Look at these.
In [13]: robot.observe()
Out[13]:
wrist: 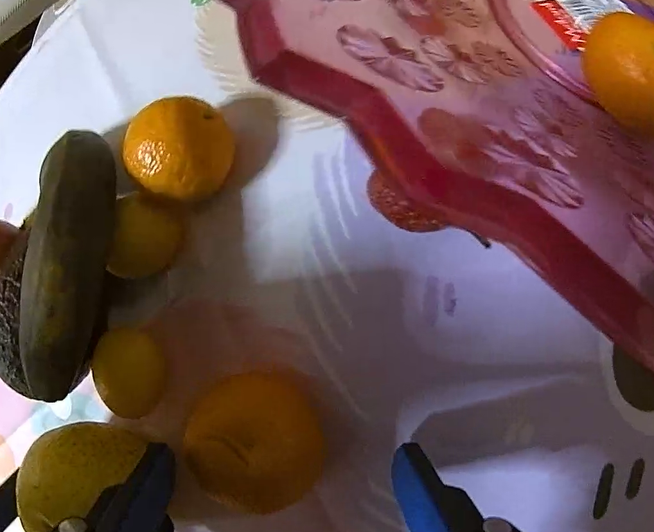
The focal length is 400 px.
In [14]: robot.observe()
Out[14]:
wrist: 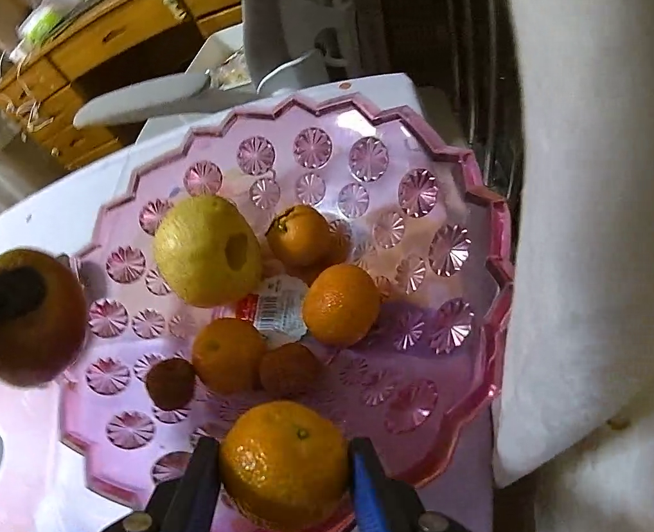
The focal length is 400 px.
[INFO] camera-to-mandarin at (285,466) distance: 97 millimetres
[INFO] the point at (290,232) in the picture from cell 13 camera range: 140 millimetres
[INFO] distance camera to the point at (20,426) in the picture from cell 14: 265 millimetres
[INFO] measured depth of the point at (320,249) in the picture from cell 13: 137 millimetres
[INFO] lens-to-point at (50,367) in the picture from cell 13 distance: 92 millimetres
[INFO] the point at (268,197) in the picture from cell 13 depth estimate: 144 millimetres
